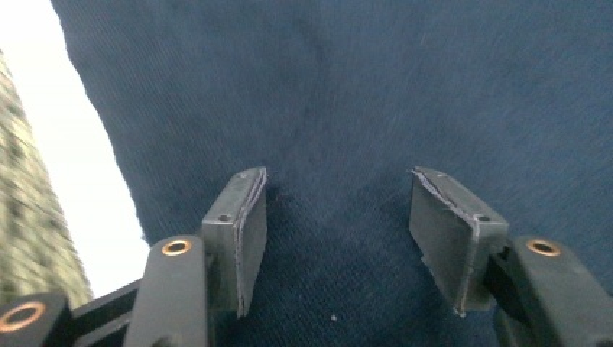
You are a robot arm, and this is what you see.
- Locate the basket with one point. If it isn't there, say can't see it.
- can't see it
